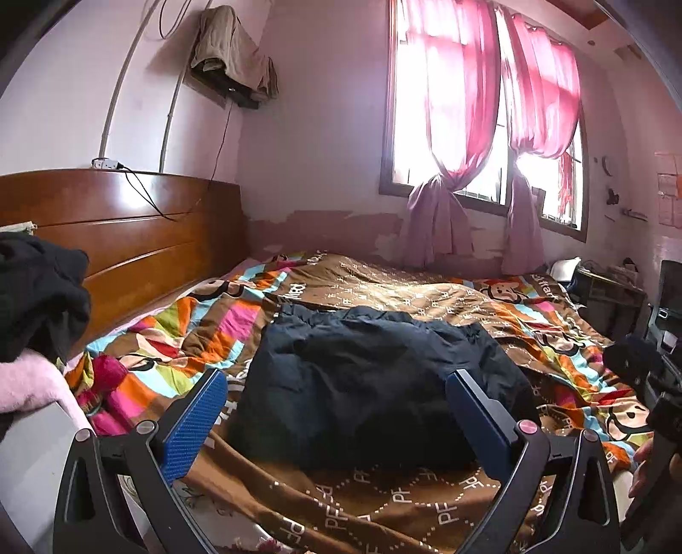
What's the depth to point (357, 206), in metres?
1.550m
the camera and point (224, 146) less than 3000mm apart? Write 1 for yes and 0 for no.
1
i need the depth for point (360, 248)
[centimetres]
162.0cm
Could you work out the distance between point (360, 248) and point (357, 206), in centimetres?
26.8cm
